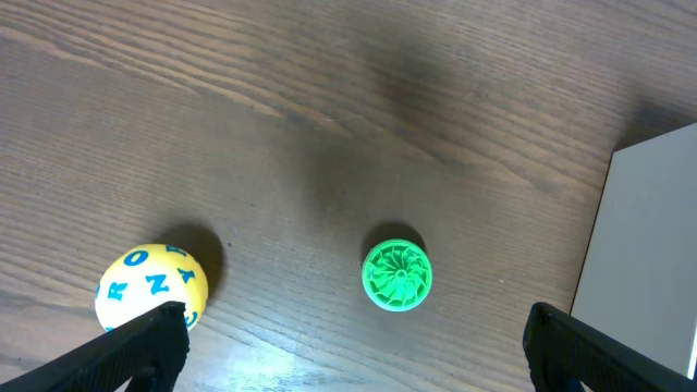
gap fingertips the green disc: 0.16 m
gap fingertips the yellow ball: 0.17 m
